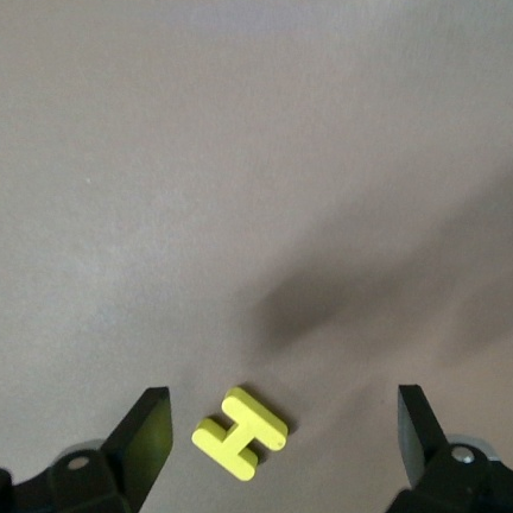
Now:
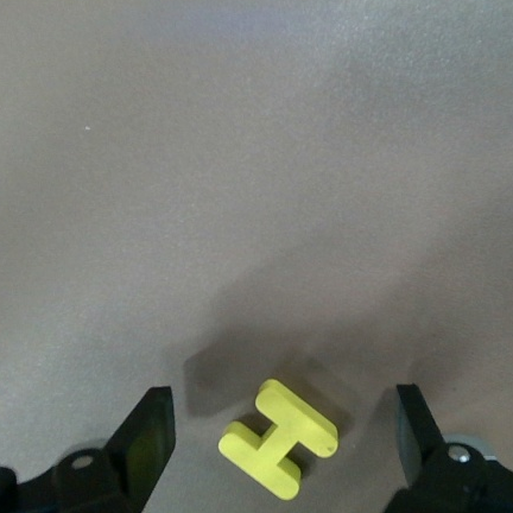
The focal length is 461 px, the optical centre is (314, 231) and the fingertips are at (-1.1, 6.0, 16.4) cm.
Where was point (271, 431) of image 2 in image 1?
[234, 429]
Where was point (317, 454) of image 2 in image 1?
[269, 447]
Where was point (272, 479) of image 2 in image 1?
[233, 464]
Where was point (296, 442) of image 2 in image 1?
[253, 437]
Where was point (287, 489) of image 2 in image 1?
[246, 473]
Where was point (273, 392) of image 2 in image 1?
[236, 398]
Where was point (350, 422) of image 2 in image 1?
[298, 423]
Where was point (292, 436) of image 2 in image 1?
[250, 433]
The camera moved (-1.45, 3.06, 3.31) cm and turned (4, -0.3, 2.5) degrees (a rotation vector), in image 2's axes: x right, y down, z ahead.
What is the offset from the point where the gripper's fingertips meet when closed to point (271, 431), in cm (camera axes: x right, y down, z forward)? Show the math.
Same point in image 1: (234, 429)
Lens distortion: small
Without the rotation = (234, 429) rotated by (-4, 0.3, -2.5) degrees = (244, 472)
Parallax in y = 472 - 431 = 41 px
Pixels from centre = 472 - 231 = 241 px
Depth = (focal length · move down - pixels from centre · move ahead) / parallax = (461 · 3.06 - 241 · 3.31) / 41 = (1410.66 - 797.71) / 41 = 612.95 / 41 = 15.0 cm
Right of the camera = (x - centre x) · depth / focal length = (271 - 314) · 15.0 / 461 = -1.4 cm
Down from the camera = (y - centre y) · depth / focal length = (431 - 231) · 15.0 / 461 = 6.5 cm
Offset = (right, down, depth) - fingertips = (-1.4, 6.5, 15.0) - (-1.1, 6.0, 16.4) = (-0.3, 0.5, -1.4) cm
Between the fingers? yes
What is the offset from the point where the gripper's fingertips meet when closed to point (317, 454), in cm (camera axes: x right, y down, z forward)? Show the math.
Same point in image 1: (269, 447)
Lens distortion: small
Without the rotation = (269, 447) rotated by (-4, 0.3, -2.5) degrees = (280, 489)
Parallax in x = 280 - 317 = -37 px
Pixels from centre = 280 - 314 = -34 px
Depth = (focal length · move right - pixels from centre · move ahead) / parallax = (461 · (-1.45) - (-34) · 3.31) / (-37) = (-668.45 - (-112.54)) / (-37) = -555.91 / (-37) = 15.0 cm
Right of the camera = (x - centre x) · depth / focal length = (317 - 314) · 15.0 / 461 = 0.1 cm
Down from the camera = (y - centre y) · depth / focal length = (454 - 231) · 15.0 / 461 = 7.3 cm
Offset = (right, down, depth) - fingertips = (0.1, 7.3, 15.0) - (-1.1, 6.0, 16.4) = (1.2, 1.3, -1.4) cm
Between the fingers? maybe
